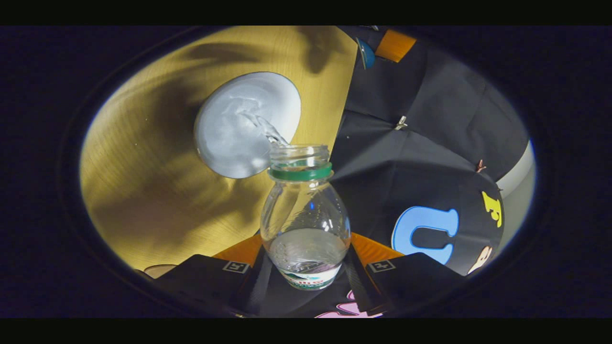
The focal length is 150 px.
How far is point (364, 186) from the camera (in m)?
0.550
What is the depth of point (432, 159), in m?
0.458
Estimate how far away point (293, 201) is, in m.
0.083
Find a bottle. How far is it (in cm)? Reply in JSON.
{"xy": [304, 232], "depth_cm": 8.3}
